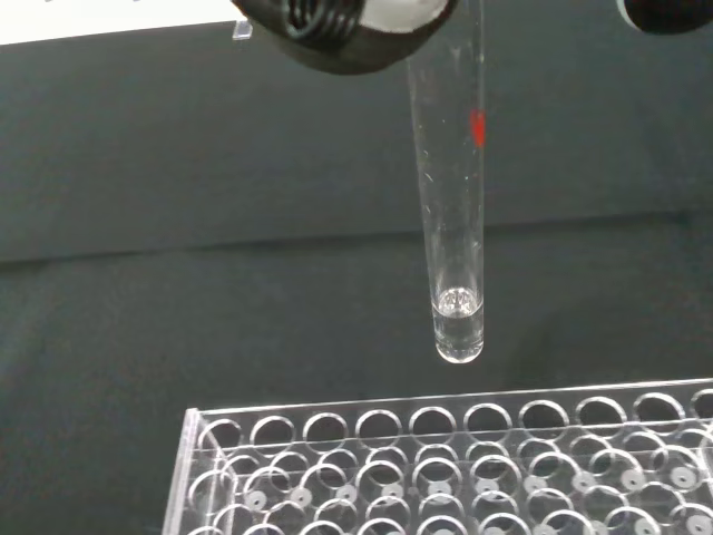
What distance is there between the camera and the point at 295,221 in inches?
19.79

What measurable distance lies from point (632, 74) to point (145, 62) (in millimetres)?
456

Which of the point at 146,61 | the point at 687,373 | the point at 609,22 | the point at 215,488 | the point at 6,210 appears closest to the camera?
the point at 215,488

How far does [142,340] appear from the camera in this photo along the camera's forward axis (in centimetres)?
44.6

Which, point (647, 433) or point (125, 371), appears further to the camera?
point (125, 371)

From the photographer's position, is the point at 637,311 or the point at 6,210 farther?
the point at 6,210

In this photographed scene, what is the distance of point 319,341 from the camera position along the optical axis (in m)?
0.426

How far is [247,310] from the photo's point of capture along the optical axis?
1.478 feet

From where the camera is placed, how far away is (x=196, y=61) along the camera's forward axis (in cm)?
67.4

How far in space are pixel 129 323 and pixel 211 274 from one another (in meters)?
0.063

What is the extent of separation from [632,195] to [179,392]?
0.329m

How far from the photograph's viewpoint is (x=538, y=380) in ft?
1.272

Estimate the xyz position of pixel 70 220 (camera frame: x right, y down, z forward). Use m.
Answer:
(-0.226, -0.038, 0.537)

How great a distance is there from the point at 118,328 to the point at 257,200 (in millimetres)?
142

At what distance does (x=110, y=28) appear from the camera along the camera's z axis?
2.440 ft

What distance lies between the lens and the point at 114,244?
20.13 inches

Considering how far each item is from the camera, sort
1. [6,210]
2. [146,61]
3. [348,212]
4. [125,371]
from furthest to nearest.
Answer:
[146,61]
[6,210]
[348,212]
[125,371]

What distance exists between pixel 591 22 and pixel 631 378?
38.3cm

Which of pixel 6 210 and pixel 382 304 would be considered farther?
pixel 6 210

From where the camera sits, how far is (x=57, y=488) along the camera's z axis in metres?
0.382

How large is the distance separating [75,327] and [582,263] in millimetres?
338

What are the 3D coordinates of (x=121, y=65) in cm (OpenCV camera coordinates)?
(-23.9, -20.5, 69.0)

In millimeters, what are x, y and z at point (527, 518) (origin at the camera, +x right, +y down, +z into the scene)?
(80, 120, 327)
